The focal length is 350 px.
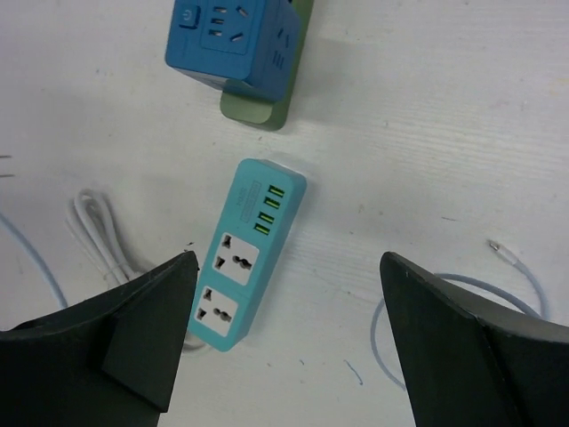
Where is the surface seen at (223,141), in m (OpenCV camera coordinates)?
(-0.059, -0.067, 0.302)

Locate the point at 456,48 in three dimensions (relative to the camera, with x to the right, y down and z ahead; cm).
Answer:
(11.3, -11.7, 23.7)

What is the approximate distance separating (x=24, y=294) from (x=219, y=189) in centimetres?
29.4

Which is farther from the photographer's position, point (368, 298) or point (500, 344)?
point (368, 298)

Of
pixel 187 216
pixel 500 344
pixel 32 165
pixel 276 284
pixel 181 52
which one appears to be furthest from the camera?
pixel 32 165

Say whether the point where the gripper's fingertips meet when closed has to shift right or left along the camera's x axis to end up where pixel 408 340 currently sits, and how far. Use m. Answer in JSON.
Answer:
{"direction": "right", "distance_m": 0.040}

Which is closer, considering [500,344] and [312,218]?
[500,344]

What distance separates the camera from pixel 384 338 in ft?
0.90

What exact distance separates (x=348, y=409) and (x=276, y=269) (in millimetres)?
131

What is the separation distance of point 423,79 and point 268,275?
18.9 cm

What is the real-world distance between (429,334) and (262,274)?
0.625 ft

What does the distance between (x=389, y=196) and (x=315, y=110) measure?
8.8 centimetres

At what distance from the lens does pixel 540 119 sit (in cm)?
22.5

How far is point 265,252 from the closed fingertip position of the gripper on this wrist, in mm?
119

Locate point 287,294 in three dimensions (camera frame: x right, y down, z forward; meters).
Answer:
(-0.003, 0.064, 0.297)

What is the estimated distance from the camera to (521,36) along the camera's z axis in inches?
8.82

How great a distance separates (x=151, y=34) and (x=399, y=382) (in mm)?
367

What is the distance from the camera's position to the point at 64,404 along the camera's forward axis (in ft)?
0.22

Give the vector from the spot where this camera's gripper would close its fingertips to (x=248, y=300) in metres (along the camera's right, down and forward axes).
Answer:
(-0.033, 0.046, 0.126)

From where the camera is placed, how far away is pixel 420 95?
0.811ft

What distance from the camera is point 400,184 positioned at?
0.26 metres

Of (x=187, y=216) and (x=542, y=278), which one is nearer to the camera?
(x=542, y=278)

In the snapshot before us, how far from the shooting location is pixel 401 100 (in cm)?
25.2

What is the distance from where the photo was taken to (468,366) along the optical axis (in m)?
0.07

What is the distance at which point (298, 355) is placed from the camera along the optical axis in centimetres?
30.0

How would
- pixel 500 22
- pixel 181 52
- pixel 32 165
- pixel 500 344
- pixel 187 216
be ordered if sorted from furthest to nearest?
pixel 32 165, pixel 187 216, pixel 500 22, pixel 181 52, pixel 500 344

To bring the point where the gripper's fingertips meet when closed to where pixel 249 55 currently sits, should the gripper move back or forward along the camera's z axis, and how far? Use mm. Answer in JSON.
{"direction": "forward", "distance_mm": 43}
